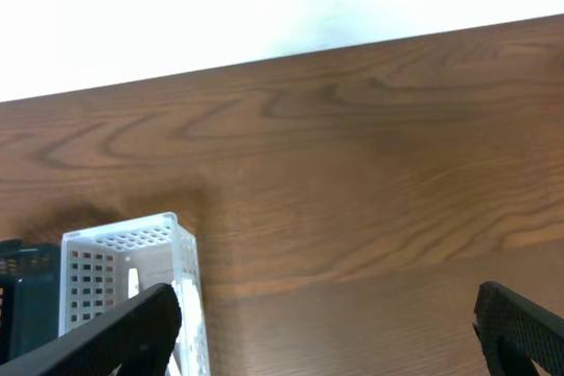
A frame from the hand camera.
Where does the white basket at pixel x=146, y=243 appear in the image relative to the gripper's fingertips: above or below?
above
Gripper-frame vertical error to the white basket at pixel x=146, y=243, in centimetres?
down 17.5 centimeters
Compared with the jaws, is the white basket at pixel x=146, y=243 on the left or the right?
left
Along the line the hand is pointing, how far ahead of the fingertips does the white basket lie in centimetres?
28.9 centimeters
